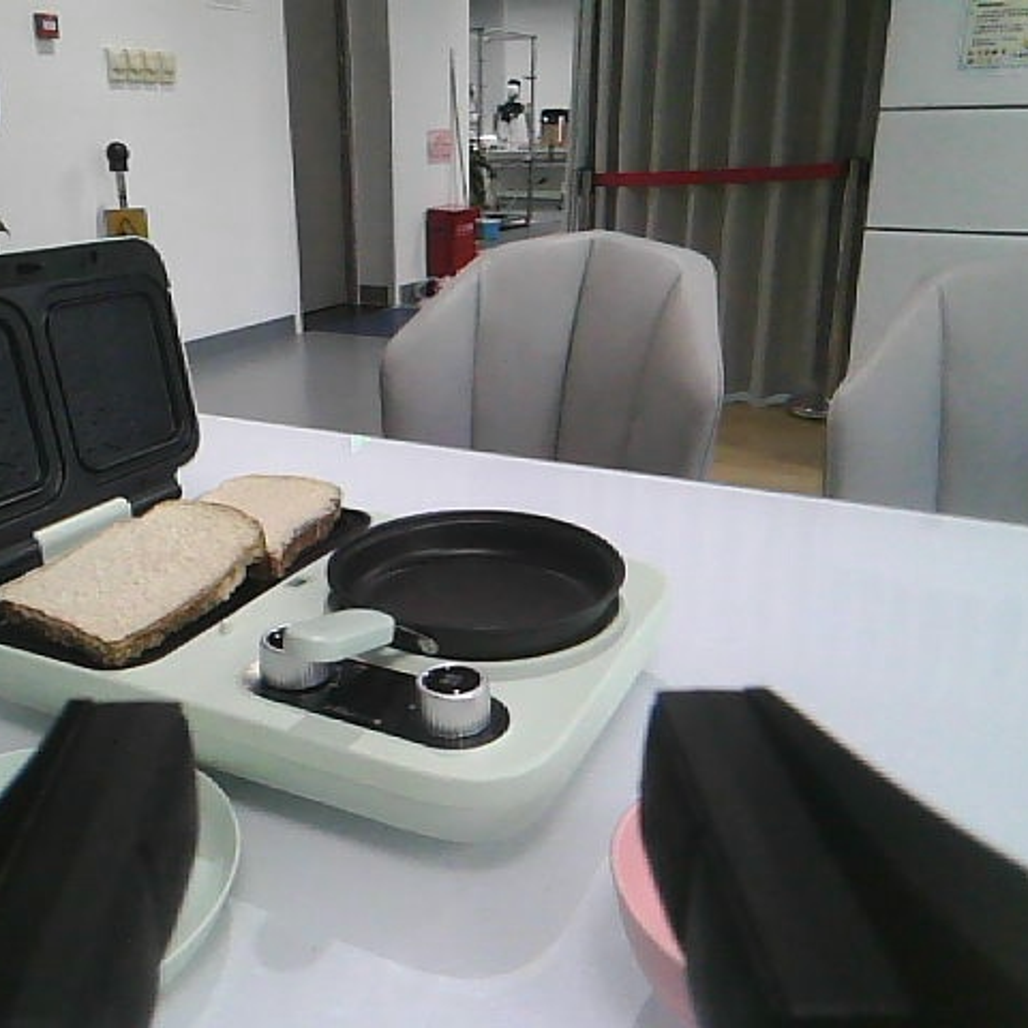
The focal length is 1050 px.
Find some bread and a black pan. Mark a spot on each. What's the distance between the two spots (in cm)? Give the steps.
Bread: at (159, 568), depth ≈ 58.8 cm
Black pan: at (487, 583), depth ≈ 61.5 cm
Offset in the image plane ≈ 18.5 cm
Depth offset = 61.5 - 58.8 = 2.7 cm
Straight-line distance = √(offset in the image plane² + depth offset²) = √(18.5² + 2.7²) = 18.7 cm
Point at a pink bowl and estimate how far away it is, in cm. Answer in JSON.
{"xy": [649, 932], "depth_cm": 34.1}
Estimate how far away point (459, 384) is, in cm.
151.0
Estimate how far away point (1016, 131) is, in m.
2.798
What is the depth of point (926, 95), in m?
2.890
